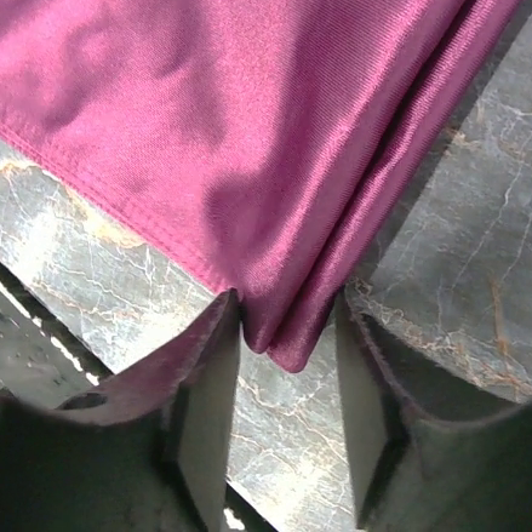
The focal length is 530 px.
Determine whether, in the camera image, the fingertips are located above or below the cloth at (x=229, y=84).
below
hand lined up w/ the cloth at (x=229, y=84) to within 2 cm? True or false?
false
